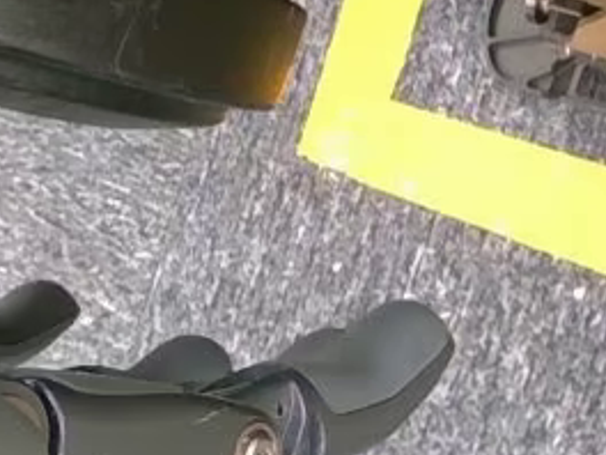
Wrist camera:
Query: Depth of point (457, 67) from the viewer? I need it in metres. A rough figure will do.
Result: 0.55 m
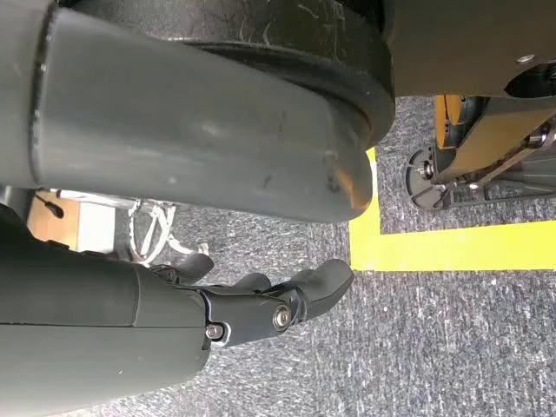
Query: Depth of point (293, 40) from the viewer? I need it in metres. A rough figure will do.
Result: 0.06 m
